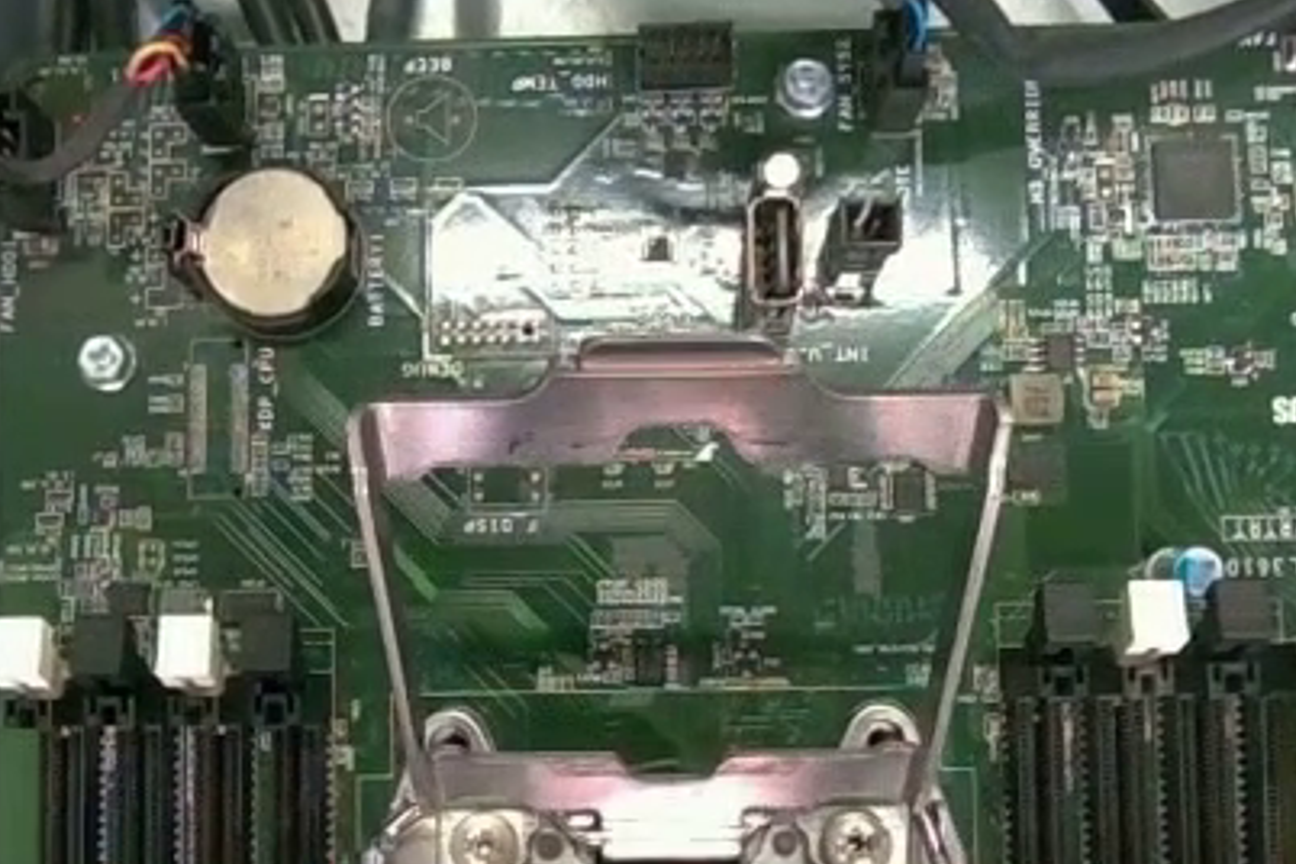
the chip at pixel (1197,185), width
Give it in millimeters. Roughly 11 millimeters.
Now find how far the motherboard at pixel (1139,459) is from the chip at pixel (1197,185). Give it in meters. The distance is about 0.04 meters.
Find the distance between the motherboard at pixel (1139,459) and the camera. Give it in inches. About 7 inches.
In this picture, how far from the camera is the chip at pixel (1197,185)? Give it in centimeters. About 17 centimeters.
